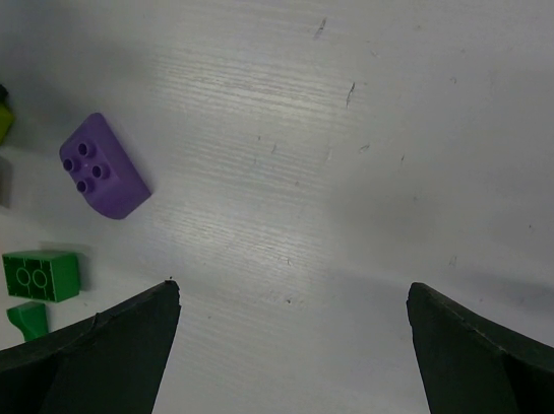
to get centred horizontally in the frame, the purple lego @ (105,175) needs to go right.
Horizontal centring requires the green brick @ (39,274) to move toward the right.
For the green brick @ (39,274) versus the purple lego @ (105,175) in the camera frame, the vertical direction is down.
